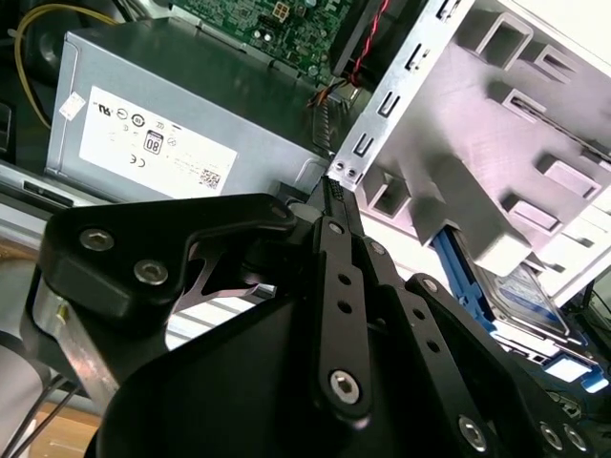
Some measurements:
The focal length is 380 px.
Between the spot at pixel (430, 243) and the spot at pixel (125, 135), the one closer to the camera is the spot at pixel (125, 135).
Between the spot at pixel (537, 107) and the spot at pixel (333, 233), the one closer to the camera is the spot at pixel (333, 233).
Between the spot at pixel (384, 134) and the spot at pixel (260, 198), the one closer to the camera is the spot at pixel (260, 198).
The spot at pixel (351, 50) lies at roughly 170 mm from the camera.
